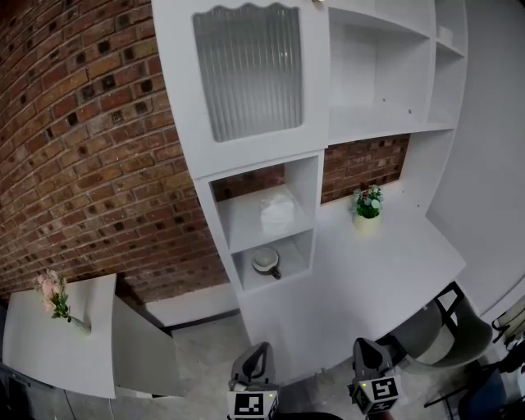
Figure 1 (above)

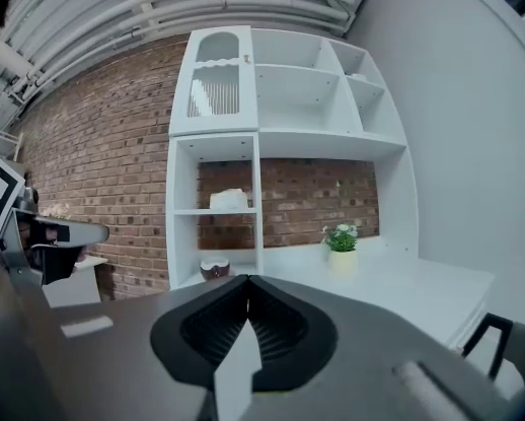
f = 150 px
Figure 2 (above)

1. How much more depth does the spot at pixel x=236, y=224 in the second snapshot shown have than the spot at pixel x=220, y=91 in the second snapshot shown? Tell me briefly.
30.1 cm farther.
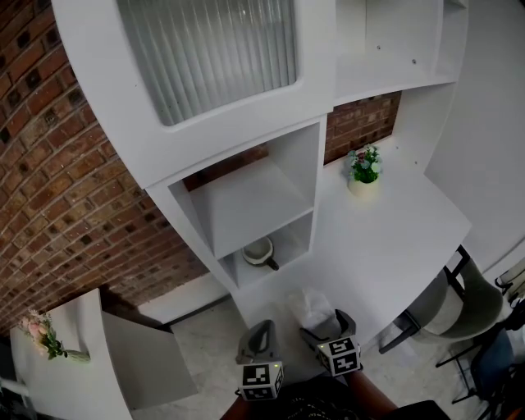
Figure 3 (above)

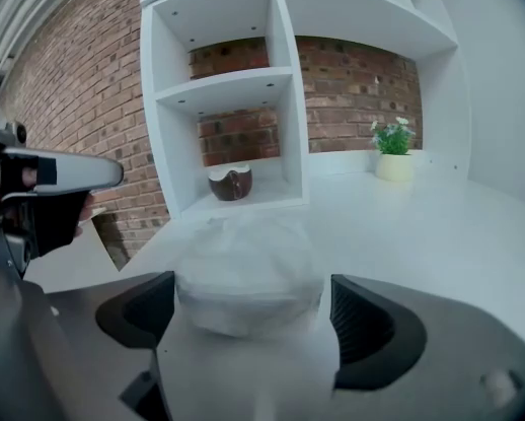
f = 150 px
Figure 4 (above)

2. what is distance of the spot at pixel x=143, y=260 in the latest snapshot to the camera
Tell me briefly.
Roughly 17.6 cm.
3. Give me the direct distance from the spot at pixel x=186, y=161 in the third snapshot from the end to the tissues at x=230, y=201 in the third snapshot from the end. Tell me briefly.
Straight line: 25.2 cm.
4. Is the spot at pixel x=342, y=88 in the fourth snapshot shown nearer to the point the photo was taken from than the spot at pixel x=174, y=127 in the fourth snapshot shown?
no
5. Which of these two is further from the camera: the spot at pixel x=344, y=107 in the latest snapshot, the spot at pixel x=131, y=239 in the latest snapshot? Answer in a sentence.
The spot at pixel x=131, y=239 in the latest snapshot is further.
